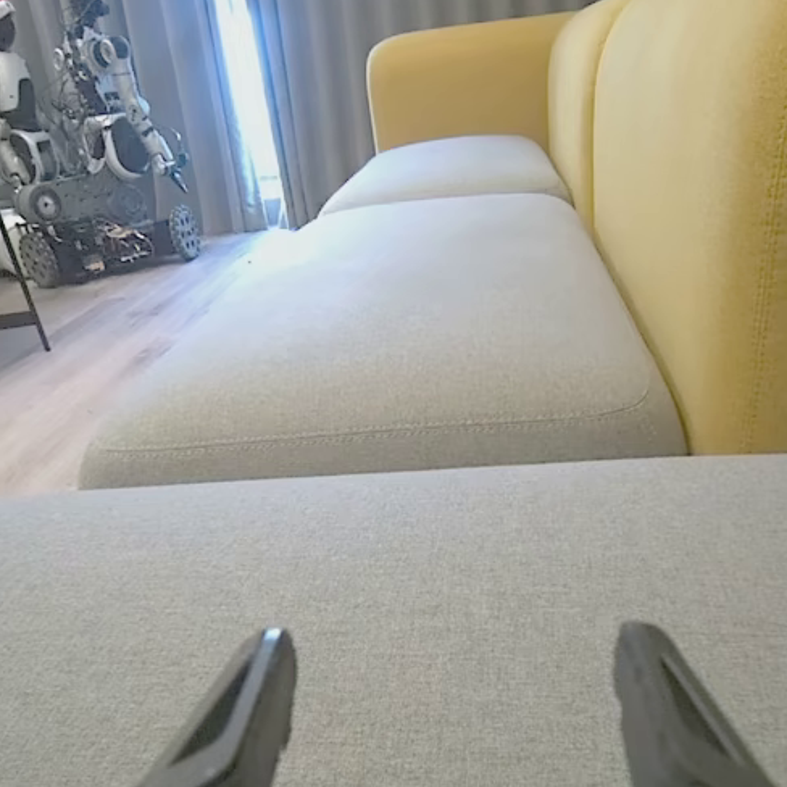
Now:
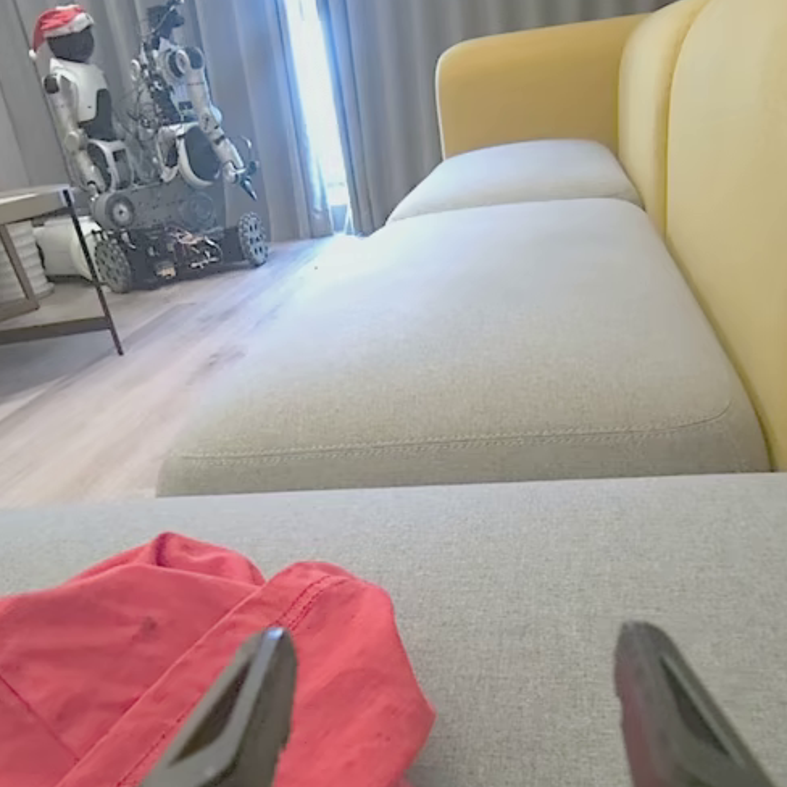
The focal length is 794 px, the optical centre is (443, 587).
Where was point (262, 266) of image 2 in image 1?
[193, 261]
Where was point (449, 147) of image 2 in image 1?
[381, 142]
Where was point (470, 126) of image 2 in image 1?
[400, 121]
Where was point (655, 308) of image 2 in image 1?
[578, 300]
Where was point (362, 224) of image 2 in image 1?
[295, 218]
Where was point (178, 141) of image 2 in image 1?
[104, 132]
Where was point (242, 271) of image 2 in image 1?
[174, 265]
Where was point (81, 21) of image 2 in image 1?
[1, 9]
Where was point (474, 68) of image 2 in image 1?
[404, 63]
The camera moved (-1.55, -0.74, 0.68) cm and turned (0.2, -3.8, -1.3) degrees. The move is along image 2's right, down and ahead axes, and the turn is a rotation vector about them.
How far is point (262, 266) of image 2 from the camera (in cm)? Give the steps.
Match in image 1: (193, 261)
Lens distortion: small
Without the rotation = (193, 261) rotated by (-0.2, 3.8, 1.3) degrees = (257, 265)
Shift in x = 257 - 262 = -5 px, too small to triangulate
Depth by eye ≈ 331.6 cm
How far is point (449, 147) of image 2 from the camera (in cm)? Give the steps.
Match in image 1: (381, 142)
Lens distortion: small
Without the rotation = (381, 142) rotated by (-0.2, 3.8, 1.3) degrees = (444, 146)
Shift in x = 444 - 449 = -5 px, too small to triangulate
Depth by eye ≈ 276.9 cm
